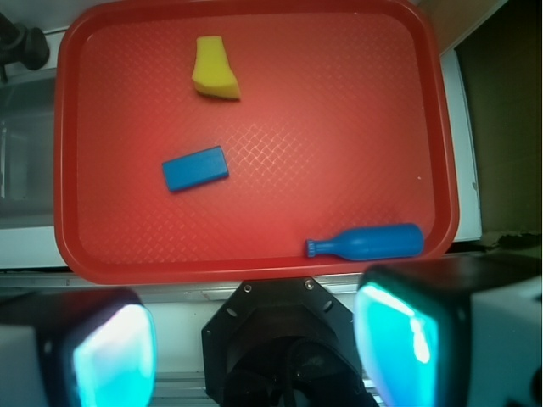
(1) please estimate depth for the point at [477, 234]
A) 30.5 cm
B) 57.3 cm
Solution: A
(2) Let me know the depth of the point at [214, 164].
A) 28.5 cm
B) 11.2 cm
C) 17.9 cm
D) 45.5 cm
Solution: A
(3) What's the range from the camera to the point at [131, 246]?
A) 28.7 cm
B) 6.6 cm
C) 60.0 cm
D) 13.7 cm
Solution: A
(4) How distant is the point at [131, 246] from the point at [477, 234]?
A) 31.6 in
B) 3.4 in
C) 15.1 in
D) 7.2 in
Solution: C
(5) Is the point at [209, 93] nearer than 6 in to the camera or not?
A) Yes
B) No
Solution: B
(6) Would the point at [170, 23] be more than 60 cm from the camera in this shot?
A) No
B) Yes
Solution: A
